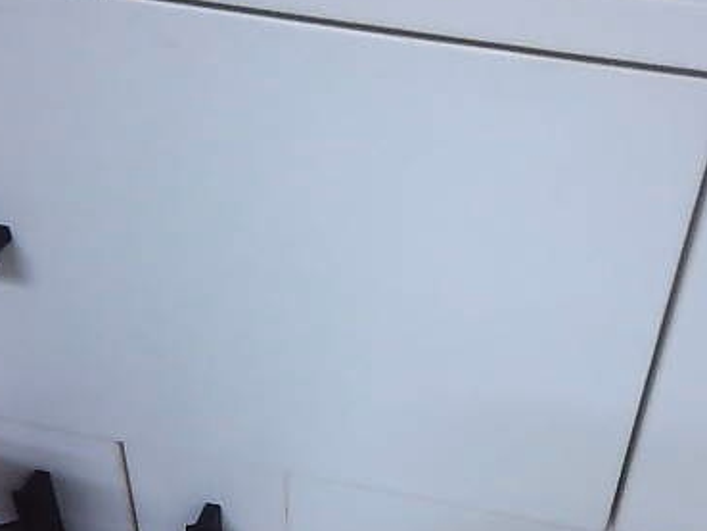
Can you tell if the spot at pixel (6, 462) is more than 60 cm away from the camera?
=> no
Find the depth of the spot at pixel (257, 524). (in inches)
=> 14.8 in
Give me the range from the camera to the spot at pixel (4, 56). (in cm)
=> 27.4 cm
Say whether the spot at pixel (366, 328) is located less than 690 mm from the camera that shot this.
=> yes
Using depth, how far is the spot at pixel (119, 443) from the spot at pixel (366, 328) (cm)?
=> 13.1 cm
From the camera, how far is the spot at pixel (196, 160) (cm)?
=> 27.7 cm
